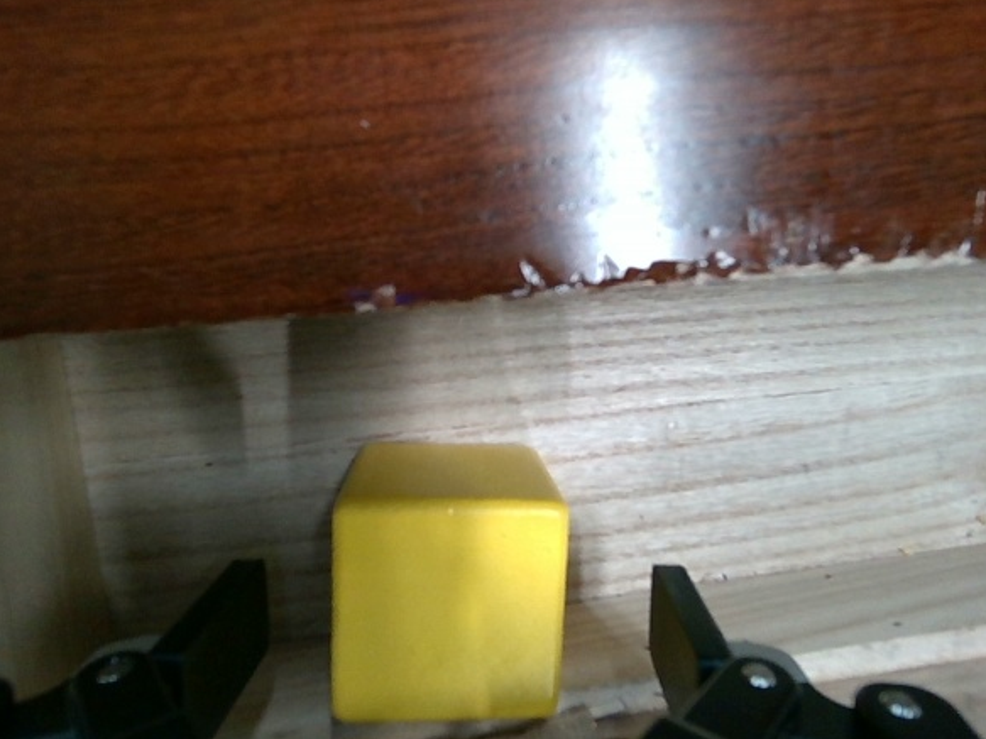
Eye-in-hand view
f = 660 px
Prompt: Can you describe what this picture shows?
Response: A wrist or gripper camera looks down into a pale wooden compartment, where a yellow block sits between two black fingers below a shiny dark wood panel with a chipped edge.

Prompt: sideways move needed to align with the spot near (472, 104)? (Unit: inches) Just the number. Use signs: + is right.
Response: 0.2

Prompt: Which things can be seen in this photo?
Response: A yellow block, two black gripper fingers, a pale wooden compartment and a glossy reddish-brown wooden surface are in view.

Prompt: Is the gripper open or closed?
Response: It is open

Prompt: From the TCP, which is closer: the pulled-out drawer near (775, 443) or the small bright yellow cube near (449, 584)?
Response: small bright yellow cube

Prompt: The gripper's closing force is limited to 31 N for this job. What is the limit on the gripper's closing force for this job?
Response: The closing force is limited to 31 N.

